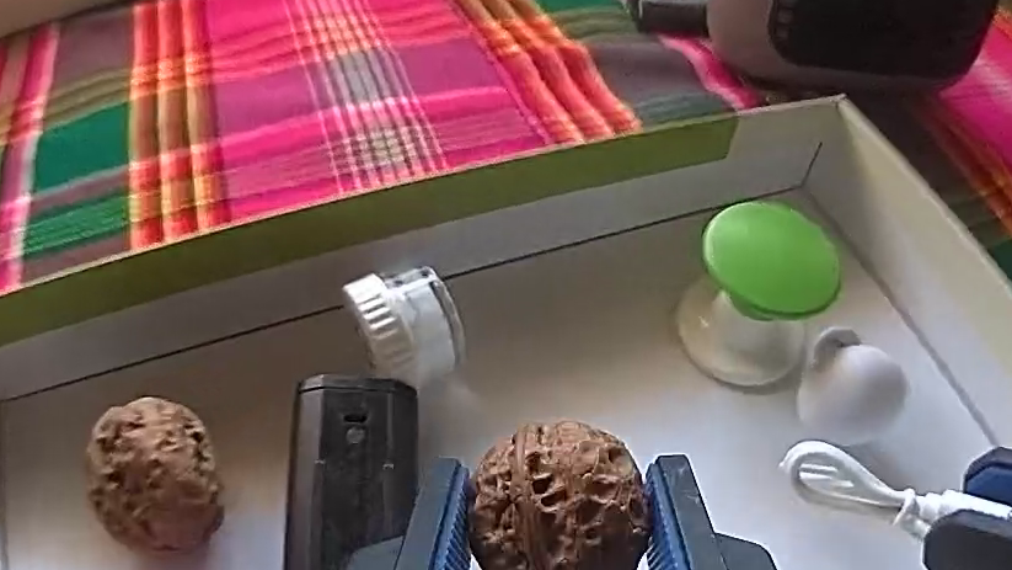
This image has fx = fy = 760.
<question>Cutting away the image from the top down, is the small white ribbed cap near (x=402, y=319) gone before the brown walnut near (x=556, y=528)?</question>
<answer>yes</answer>
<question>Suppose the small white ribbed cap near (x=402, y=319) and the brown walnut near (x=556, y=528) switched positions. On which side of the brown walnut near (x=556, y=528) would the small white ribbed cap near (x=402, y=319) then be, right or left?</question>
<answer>right</answer>
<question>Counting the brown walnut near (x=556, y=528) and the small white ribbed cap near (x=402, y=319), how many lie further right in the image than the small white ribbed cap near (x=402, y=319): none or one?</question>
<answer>one</answer>
